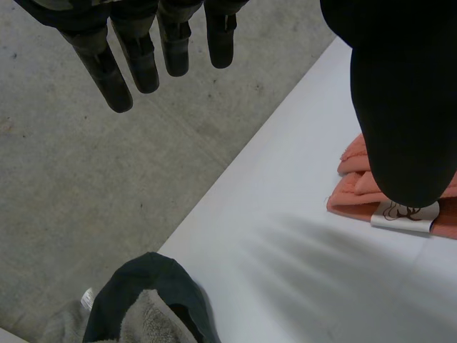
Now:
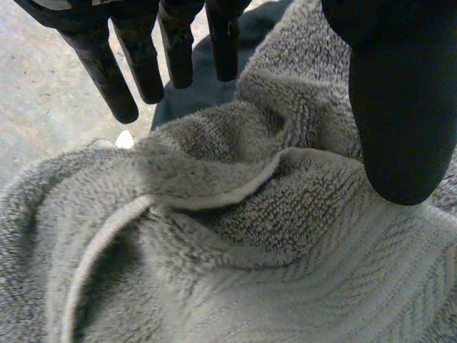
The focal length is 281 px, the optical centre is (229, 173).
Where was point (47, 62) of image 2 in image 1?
[42, 223]
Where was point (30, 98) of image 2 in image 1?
[29, 250]
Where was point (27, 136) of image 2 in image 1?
[25, 277]
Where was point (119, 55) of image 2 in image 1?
[95, 211]
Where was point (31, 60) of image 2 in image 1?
[31, 224]
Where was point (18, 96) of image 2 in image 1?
[20, 250]
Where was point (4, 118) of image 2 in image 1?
[9, 267]
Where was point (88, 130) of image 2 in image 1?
[71, 267]
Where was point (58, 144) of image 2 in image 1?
[48, 280]
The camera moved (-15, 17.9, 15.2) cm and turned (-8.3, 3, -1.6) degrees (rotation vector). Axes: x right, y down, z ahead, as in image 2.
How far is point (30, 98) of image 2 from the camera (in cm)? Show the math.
In image 1: (29, 250)
Lens distortion: small
Without the rotation = (29, 250) rotated by (8.3, -3, 1.6) degrees = (10, 204)
Parallax in y = 204 - 98 = 106 px
Pixels from centre = 204 - 173 = 31 px
Depth = (focal length * move down - pixels from centre * move ahead) / parallax = (281 * 17.9 - 31 * 15.2) / 106 = (5029.9 - 471.2) / 106 = 4558.7 / 106 = 43.0 cm
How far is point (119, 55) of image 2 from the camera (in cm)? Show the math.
In image 1: (95, 211)
Lens distortion: small
Without the rotation = (95, 211) rotated by (8.3, -3, 1.6) degrees = (77, 167)
Parallax in y = 167 - 55 = 112 px
Pixels from centre = 167 - 173 = -6 px
Depth = (focal length * move down - pixels from centre * move ahead) / parallax = (281 * 17.9 - (-6) * 15.2) / 112 = (5029.9 - (-91.2)) / 112 = 5121.1 / 112 = 45.7 cm
